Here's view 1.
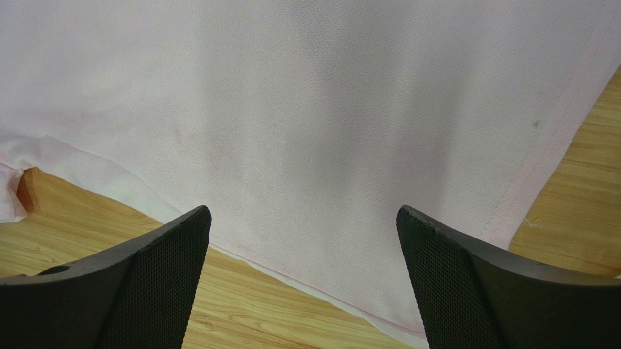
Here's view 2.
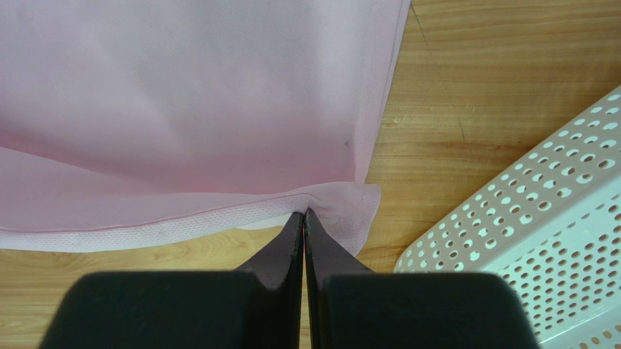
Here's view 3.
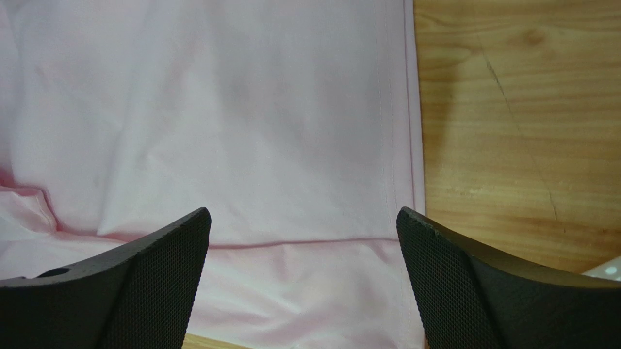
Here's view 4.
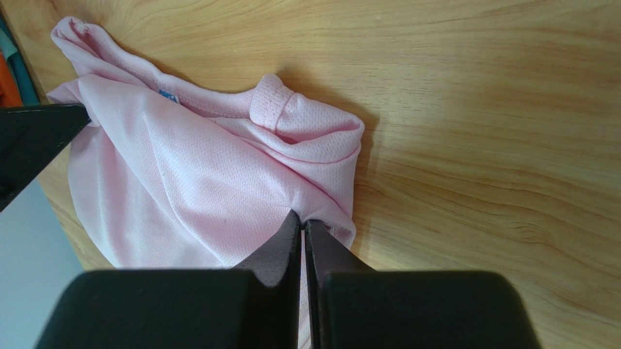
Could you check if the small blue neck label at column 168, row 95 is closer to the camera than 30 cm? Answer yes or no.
Yes.
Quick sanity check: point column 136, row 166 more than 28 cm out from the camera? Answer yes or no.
No.
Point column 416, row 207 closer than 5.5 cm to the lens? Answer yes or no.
No.
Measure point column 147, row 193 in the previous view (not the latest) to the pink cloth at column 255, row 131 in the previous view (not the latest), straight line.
Somewhere around 12.9 cm.
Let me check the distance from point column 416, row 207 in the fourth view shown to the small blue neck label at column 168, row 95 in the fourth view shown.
It comes to 14.9 cm.
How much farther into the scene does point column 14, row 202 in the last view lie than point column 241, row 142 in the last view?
45.8 cm farther.
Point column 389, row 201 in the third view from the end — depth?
24.8 cm or so.
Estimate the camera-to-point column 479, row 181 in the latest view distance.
10.1 cm or so.
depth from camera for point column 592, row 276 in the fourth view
9.2 cm.
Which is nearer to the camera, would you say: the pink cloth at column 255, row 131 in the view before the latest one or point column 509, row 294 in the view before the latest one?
Looks like point column 509, row 294 in the view before the latest one.
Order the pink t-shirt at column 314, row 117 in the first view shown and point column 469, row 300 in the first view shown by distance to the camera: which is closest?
Point column 469, row 300 in the first view shown is closest.
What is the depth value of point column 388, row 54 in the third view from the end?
20.1 cm from the camera.
